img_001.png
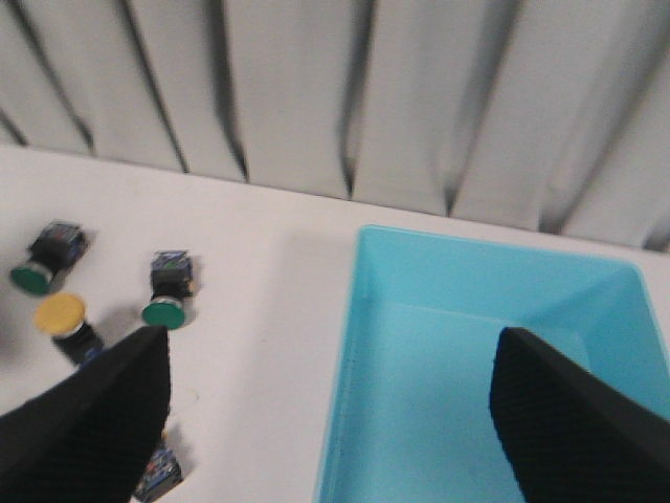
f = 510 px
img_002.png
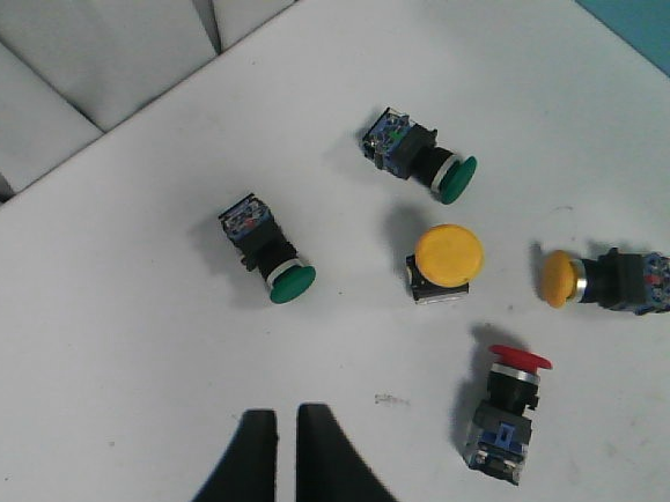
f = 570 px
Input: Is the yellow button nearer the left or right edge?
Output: right
